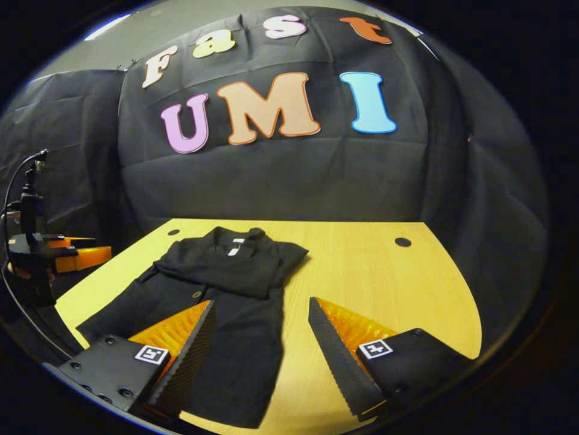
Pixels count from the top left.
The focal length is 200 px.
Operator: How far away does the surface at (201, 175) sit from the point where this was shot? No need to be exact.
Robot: 81 cm
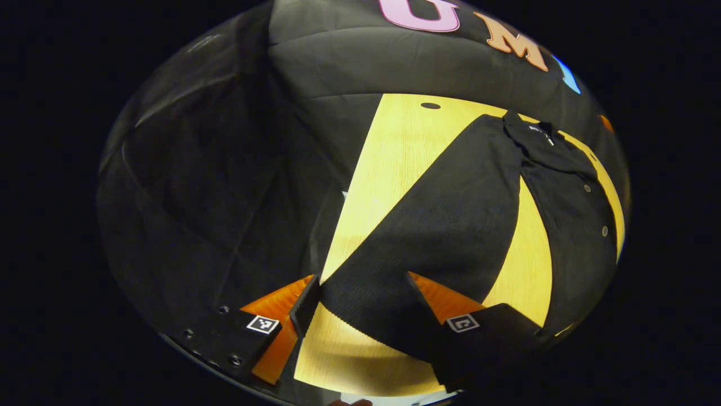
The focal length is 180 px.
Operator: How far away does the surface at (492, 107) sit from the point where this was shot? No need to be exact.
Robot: 38 cm
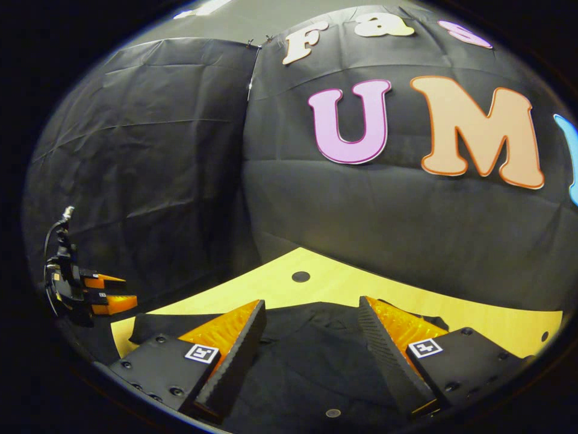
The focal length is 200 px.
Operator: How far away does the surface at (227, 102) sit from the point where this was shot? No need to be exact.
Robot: 85 cm
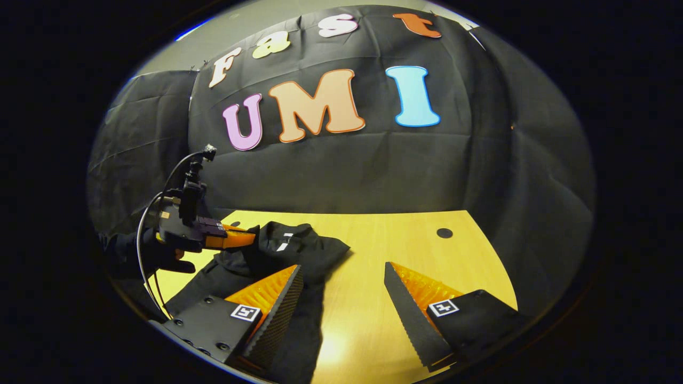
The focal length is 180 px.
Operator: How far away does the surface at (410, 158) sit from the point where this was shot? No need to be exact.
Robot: 58 cm
